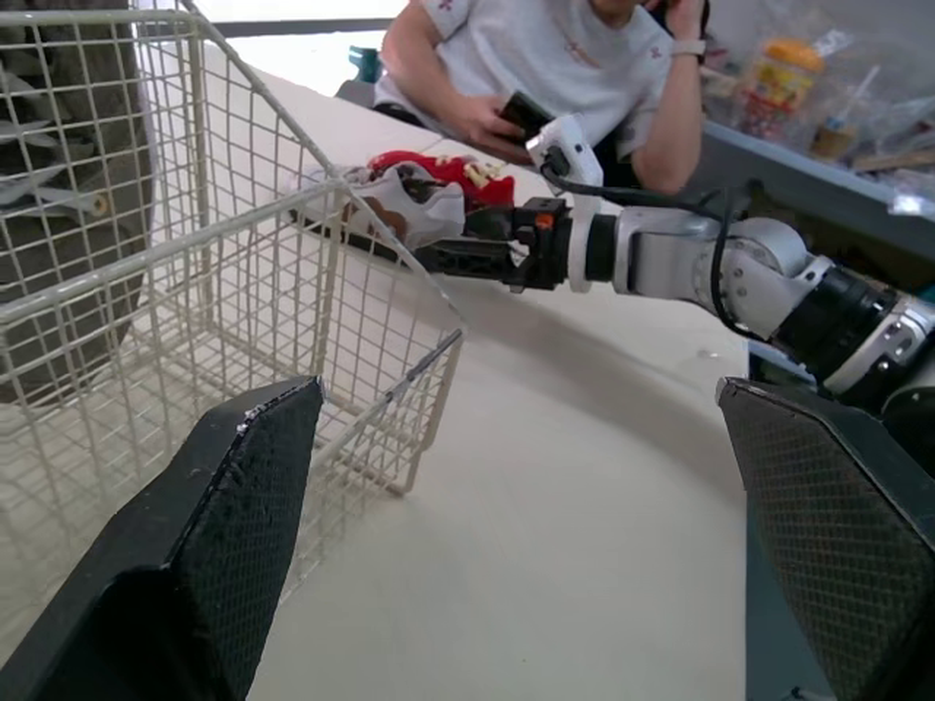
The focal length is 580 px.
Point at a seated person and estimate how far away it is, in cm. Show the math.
Position in the image: (557, 57)
Opposite edges: (376, 90), (700, 97)
Size in the image = √((700 - 376)² + (97 - 90)²) = 324 px
Real size ≈ 54.0 cm
Depth = focal length × real size / size in the image = 580 × 54.0 / 324 = 96.7 cm
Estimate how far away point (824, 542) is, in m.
0.07
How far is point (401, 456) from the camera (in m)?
0.29
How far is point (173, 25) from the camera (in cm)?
21.6
